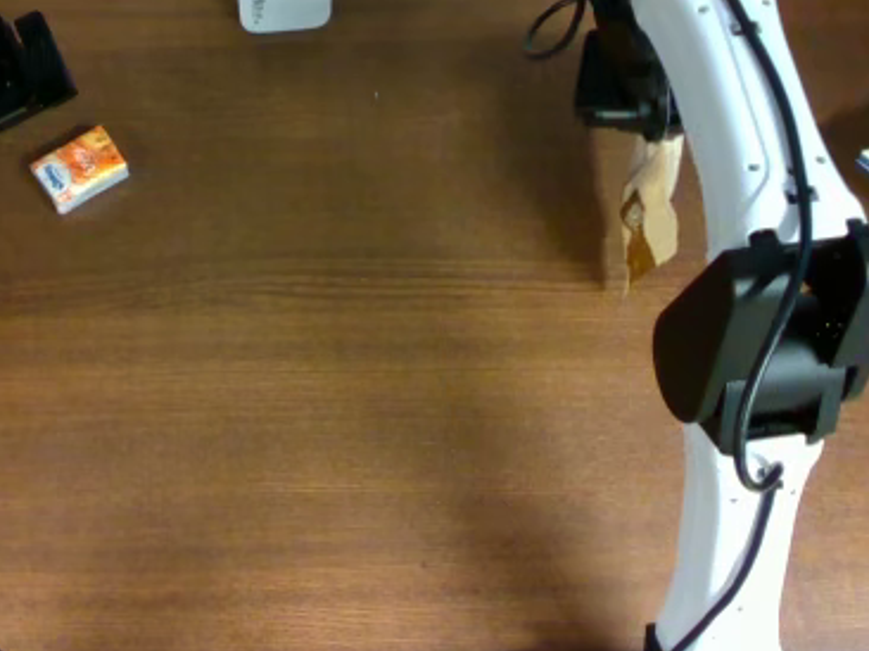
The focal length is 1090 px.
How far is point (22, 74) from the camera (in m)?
0.720
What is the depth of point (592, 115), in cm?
77.3
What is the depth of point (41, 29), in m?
0.748
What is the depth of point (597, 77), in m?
0.775
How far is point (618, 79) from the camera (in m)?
0.738
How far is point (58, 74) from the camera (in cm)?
73.8
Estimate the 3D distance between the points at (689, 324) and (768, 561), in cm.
16.7
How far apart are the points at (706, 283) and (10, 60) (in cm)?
45.6
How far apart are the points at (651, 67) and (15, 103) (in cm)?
41.9
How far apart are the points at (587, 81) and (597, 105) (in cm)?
2.1
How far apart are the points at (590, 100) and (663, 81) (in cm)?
6.0
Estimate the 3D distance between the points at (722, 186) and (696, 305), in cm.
6.2
